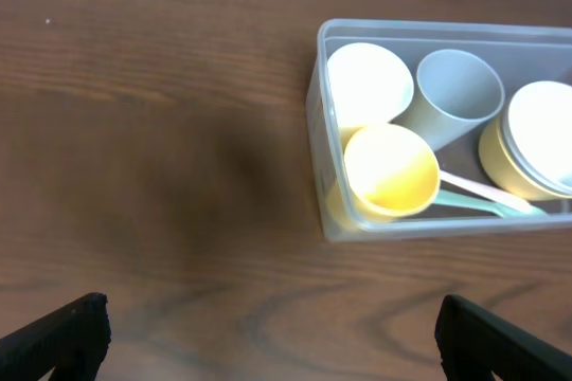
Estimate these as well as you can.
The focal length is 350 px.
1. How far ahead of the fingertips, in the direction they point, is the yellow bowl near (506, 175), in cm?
About 24.2 cm along the axis.
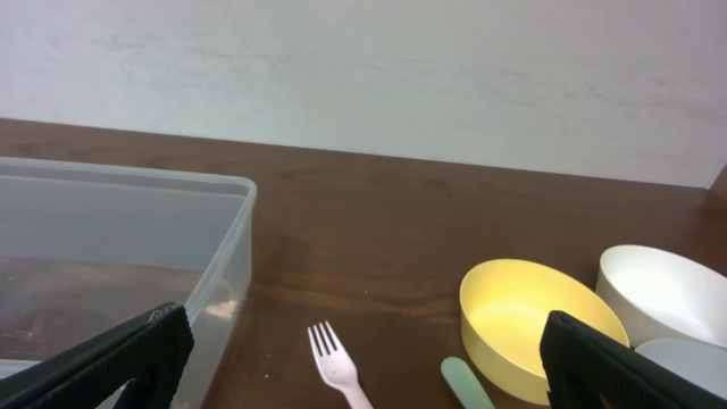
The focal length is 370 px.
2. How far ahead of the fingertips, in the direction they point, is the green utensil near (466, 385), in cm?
About 11.6 cm along the axis.
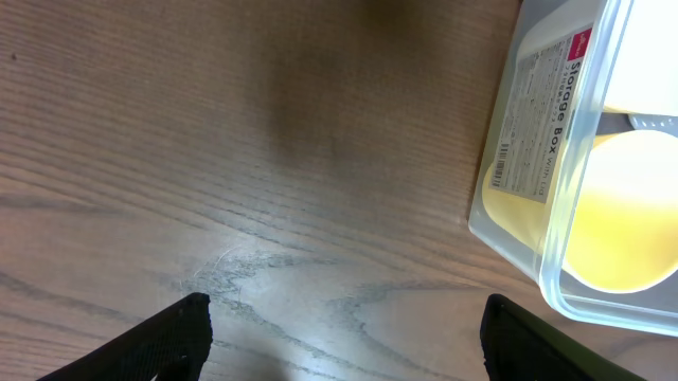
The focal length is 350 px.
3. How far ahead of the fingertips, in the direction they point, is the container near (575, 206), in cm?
About 5.3 cm along the axis.
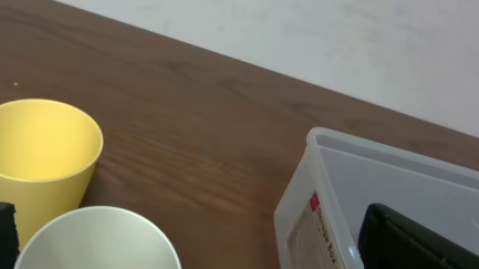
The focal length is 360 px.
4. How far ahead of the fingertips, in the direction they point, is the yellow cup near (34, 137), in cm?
About 15.2 cm along the axis.
